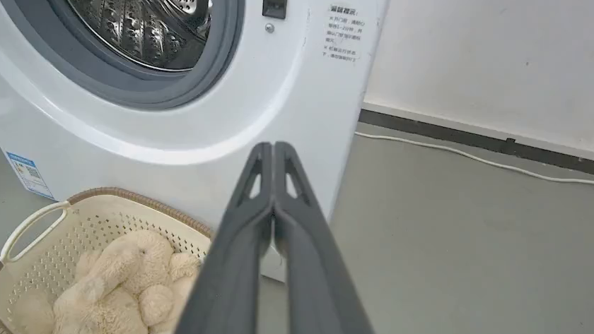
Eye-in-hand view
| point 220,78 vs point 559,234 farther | point 559,234 |
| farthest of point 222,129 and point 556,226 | point 556,226 |
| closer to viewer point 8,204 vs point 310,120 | point 310,120 |
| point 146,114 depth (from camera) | 44.4 centimetres |
